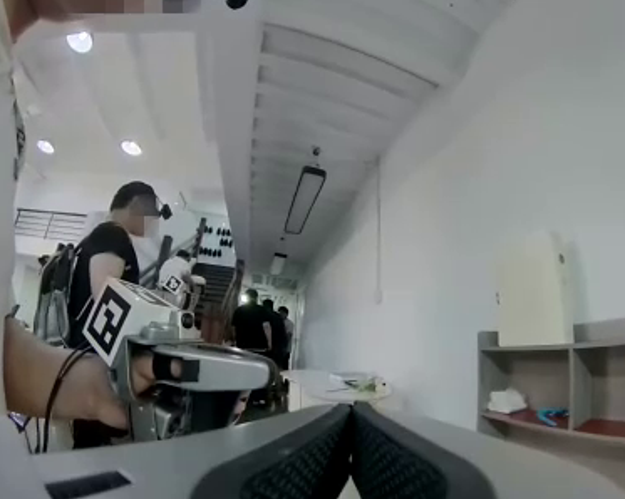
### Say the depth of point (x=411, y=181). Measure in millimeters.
1607 mm

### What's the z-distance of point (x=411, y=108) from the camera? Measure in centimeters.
169.0 cm

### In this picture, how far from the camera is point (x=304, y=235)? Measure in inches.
160.8 in

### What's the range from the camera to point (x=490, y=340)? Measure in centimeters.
68.5 cm

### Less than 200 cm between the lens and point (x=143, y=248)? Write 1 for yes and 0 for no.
0

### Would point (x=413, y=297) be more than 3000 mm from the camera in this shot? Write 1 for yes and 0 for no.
0

